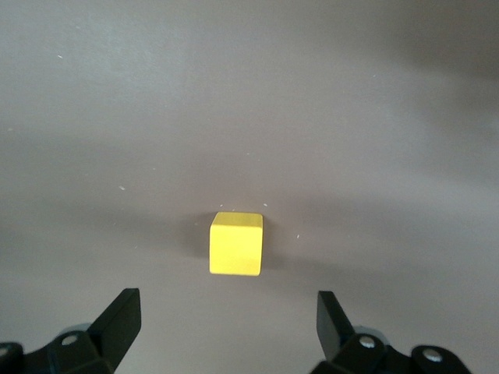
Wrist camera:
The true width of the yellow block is five centimetres.
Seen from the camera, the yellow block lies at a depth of twenty-eight centimetres.
